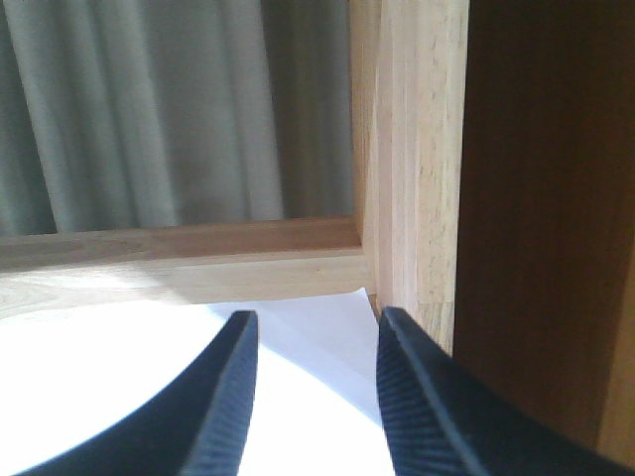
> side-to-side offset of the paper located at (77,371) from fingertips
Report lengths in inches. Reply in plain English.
5.3 inches left, approximately.
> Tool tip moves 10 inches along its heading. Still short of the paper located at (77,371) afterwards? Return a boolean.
false
